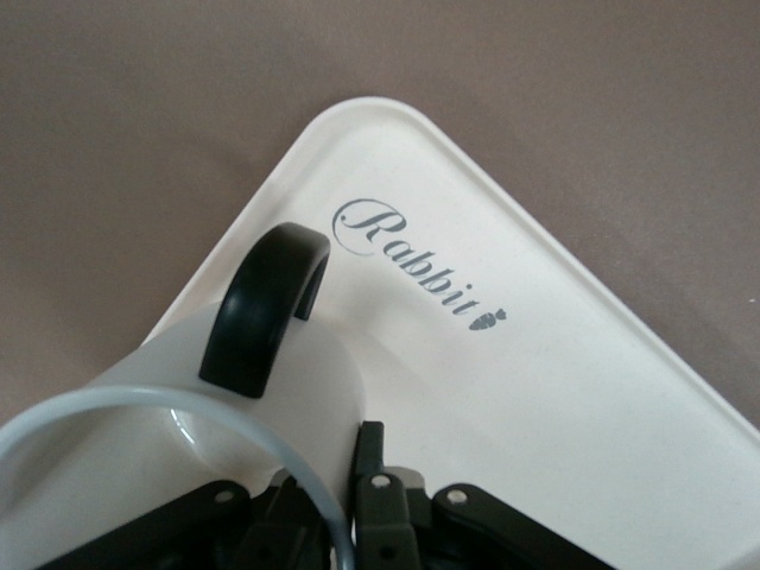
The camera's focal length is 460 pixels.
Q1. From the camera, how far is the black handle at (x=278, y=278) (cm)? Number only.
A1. 10.7

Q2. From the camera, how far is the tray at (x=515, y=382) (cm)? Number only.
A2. 21.5

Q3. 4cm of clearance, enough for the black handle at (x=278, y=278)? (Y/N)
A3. Y

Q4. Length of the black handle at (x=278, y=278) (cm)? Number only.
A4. 4.6

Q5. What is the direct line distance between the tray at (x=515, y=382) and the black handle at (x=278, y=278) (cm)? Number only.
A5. 14.5

